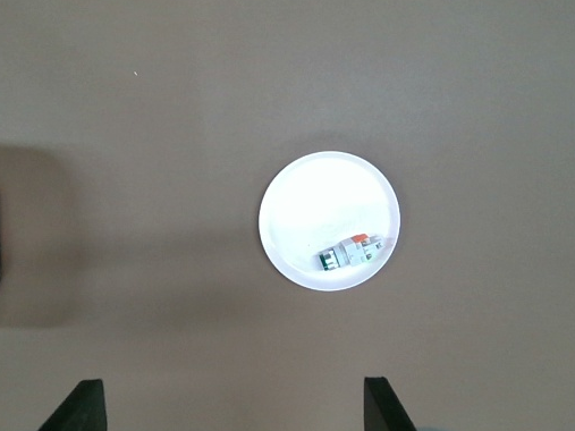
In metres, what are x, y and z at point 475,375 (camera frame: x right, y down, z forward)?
(0.267, 0.229, 0.631)

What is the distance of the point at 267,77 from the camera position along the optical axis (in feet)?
1.891

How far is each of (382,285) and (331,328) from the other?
0.093 meters

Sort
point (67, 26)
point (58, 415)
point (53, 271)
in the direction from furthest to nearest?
1. point (53, 271)
2. point (67, 26)
3. point (58, 415)

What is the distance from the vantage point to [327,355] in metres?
0.621

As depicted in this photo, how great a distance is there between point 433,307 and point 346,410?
0.634ft

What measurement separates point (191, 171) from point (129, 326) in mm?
237

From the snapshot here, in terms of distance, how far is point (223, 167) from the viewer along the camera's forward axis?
1.929 feet

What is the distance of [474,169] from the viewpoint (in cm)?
59.8

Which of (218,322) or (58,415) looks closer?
(58,415)

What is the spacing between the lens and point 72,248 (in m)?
0.594

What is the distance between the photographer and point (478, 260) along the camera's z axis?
612mm

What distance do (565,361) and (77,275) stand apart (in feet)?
2.292

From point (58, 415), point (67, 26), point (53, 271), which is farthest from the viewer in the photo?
point (53, 271)

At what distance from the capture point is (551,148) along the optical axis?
0.597 m

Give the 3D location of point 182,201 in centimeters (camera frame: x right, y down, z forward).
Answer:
(-14.4, -1.9, 59.1)

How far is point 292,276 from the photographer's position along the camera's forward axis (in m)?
0.594

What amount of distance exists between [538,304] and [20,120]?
0.752m

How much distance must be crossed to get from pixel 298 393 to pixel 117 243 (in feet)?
1.096

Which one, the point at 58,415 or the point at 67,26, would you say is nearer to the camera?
the point at 58,415

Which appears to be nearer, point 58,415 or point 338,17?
point 58,415

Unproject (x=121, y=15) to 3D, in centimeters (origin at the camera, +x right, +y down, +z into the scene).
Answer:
(-21.5, -26.0, 56.2)

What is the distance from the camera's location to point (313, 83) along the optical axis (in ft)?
1.900
